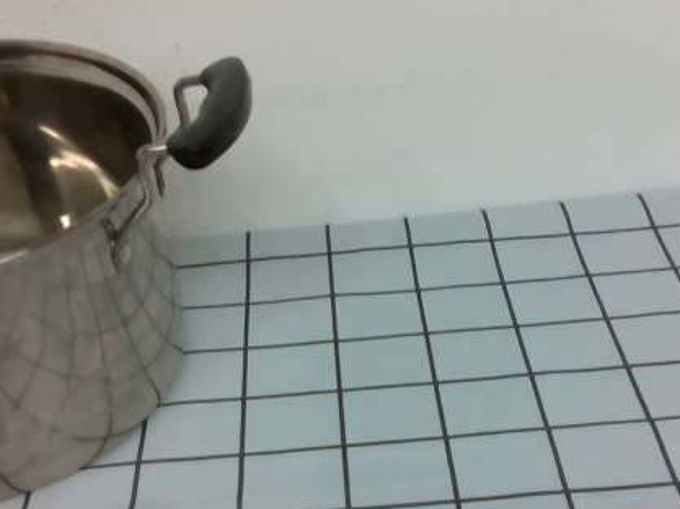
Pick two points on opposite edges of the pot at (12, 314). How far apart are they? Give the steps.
True span ≈ 20.9 cm
Edge pixels: (47, 44), (47, 483)
Span in pixels = 483 − 44 = 439 px
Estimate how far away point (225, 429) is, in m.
0.473
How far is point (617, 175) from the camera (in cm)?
62.4
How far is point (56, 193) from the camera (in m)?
0.516
